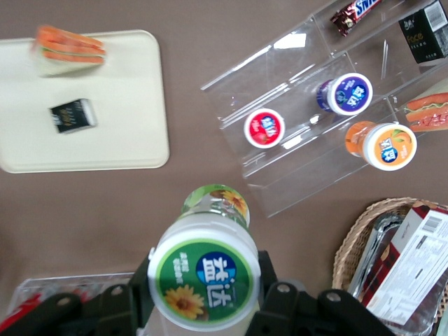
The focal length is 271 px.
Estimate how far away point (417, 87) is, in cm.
41.5
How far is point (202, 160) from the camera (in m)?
0.562
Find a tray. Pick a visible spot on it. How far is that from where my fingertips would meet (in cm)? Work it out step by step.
Where the fingertips would meet: pixel (210, 261), depth ≈ 15.5 cm
Tray: pixel (125, 92), depth ≈ 54.0 cm
Forward = object depth - fingertip depth = 54.0 - 15.5 = 38.5 cm
Right of the fingertips ≈ -19.4 cm
Down from the fingertips ≈ -20.7 cm
Total distance = √(forward² + right² + down²) = √(38.5² + (-19.4)² + (-20.7)²) = 47.8 cm
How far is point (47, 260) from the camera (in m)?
0.638
